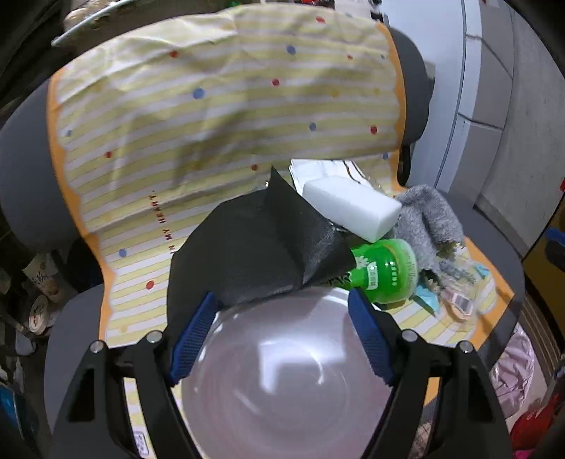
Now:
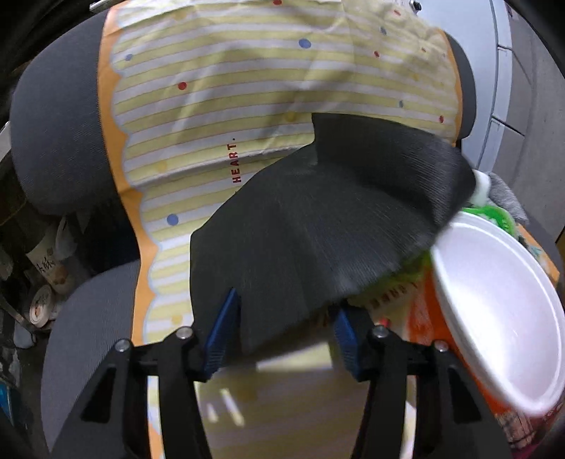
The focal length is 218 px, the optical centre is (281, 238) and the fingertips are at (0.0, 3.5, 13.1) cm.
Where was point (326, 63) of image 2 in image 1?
[218, 109]
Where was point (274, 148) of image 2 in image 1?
[186, 193]
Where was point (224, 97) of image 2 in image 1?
[139, 160]
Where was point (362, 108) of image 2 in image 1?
[262, 143]
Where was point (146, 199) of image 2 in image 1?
[102, 240]
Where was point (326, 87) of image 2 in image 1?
[221, 132]
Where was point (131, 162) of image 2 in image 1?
[87, 216]
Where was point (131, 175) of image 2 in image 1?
[88, 225]
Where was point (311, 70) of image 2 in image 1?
[204, 120]
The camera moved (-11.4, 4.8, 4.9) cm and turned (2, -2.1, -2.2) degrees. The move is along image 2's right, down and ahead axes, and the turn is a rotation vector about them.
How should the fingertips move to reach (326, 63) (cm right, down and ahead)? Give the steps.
In image 1: (218, 109)
Lens distortion: too large to triangulate
Estimated depth ≈ 18.8 cm
Right of the camera ≈ 5.1 cm
Down from the camera ≈ -20.3 cm
From the fingertips = (right, down, depth) - fingertips = (5.1, -20.3, 18.8) - (0.0, 3.5, 13.1) = (5.1, -23.8, 5.7) cm
Would the fingertips close on that exact spot? no
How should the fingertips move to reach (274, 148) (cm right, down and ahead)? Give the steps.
In image 1: (186, 193)
Lens distortion: too large to triangulate
Estimated depth ≈ 24.3 cm
Right of the camera ≈ -0.8 cm
Down from the camera ≈ -10.7 cm
From the fingertips = (right, down, depth) - fingertips = (-0.8, -10.7, 24.3) - (0.0, 3.5, 13.1) = (-0.8, -14.2, 11.2) cm
Would the fingertips close on that exact spot? no
